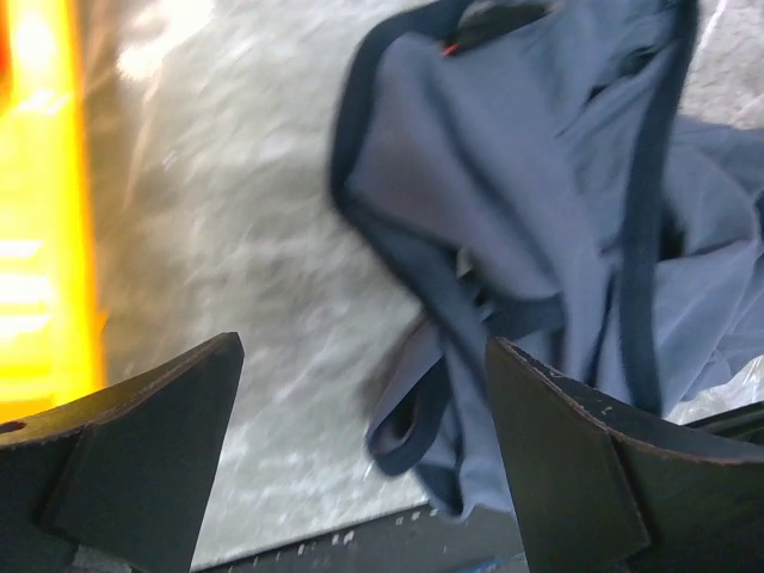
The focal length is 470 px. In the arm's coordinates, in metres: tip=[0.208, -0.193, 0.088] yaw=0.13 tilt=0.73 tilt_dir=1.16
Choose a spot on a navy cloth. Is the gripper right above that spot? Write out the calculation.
Navy cloth: at (529, 161)
Spot straight below the gripper: (298, 286)
Gap right in the image ≈ 0.080 m
Gap up in the image ≈ 0.057 m
Image right, in the arm's axes = (cos(yaw), sin(yaw)) = (cos(0.13), sin(0.13)) = (0.992, 0.130)
Image up, in the arm's axes = (-sin(yaw), cos(yaw)) = (-0.130, 0.992)
Move = gap right * image right + gap up * image up = 0.080 * (0.992, 0.130) + 0.057 * (-0.130, 0.992) = (0.072, 0.067) m
Target = tip + move = (0.208, -0.193) + (0.072, 0.067) = (0.280, -0.126) m
Length of the move = sqrt(0.072^2 + 0.067^2) = 0.098 m
Lined up (within 0.02 m)? 0.098 >= 0.02, so no
